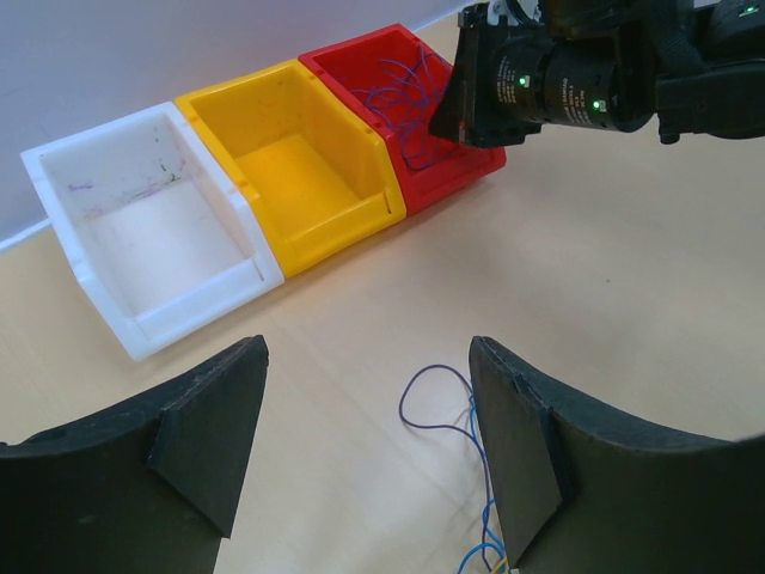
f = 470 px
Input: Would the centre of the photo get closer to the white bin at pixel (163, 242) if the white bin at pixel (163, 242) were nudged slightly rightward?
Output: yes
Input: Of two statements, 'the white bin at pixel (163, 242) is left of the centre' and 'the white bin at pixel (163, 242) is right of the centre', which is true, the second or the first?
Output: the first
